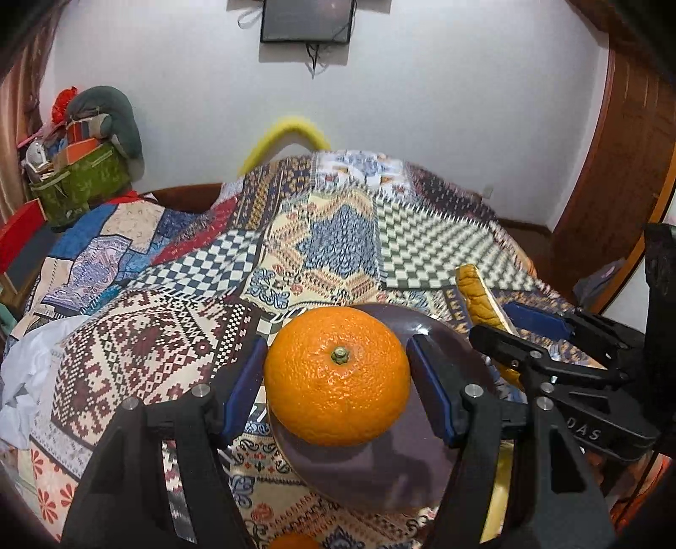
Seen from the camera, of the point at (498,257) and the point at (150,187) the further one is the point at (150,187).
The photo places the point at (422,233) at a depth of 41.3 cm.
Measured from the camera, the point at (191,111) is 97.1 cm away.
